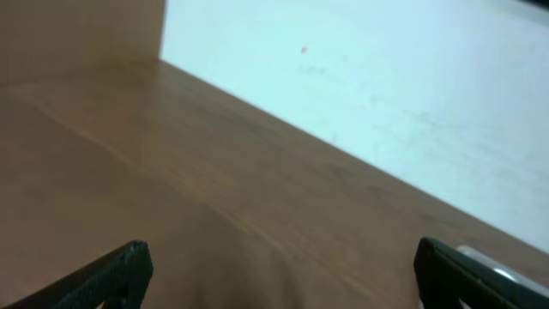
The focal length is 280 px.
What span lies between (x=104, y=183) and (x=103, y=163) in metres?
0.039

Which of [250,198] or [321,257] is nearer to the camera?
[321,257]

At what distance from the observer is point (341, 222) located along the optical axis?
1.442 feet

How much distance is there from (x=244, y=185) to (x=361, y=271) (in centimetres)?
20.6

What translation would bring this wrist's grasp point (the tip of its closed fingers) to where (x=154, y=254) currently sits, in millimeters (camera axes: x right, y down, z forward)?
(-130, 73, 203)

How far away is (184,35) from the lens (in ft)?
2.225

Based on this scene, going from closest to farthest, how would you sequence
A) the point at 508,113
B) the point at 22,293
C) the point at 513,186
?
1. the point at 22,293
2. the point at 508,113
3. the point at 513,186

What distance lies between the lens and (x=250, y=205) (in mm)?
406

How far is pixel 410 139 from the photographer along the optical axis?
582mm

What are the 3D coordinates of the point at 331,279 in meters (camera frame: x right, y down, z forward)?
(0.069, 0.156, 0.347)

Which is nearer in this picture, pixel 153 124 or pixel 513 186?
pixel 153 124

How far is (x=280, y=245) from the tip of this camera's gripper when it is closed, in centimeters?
28.2

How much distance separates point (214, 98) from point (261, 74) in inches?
4.81

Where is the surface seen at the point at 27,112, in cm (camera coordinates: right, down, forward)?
(-36.9, -6.3, 40.7)

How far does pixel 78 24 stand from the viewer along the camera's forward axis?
1.656ft

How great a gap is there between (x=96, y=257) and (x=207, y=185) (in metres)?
0.164

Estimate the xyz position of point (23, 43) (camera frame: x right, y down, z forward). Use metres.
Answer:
(-0.406, -0.179, 0.443)

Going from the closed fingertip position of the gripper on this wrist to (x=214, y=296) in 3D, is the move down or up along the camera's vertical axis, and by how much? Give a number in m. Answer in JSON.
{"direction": "down", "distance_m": 0.111}

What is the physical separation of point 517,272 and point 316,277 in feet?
1.331

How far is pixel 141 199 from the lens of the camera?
34.9 centimetres

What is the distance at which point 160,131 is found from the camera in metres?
0.476

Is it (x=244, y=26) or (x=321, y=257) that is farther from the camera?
(x=244, y=26)

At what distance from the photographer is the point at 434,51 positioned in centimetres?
50.3

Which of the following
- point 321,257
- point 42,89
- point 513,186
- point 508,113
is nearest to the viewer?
point 321,257

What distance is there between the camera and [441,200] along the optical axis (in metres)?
0.606

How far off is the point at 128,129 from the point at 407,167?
21.88 inches

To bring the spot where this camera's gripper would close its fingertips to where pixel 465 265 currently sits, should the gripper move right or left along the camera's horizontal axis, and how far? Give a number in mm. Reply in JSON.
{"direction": "right", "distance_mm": 50}
